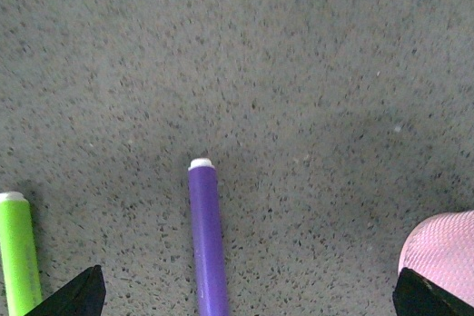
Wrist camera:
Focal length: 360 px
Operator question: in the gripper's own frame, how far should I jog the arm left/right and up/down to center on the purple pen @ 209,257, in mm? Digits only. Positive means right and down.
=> -11, 46
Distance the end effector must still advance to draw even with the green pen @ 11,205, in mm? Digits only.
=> 75
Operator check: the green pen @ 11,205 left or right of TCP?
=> left
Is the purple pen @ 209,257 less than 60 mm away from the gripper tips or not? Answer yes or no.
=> No
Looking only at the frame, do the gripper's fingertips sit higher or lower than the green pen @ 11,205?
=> Lower
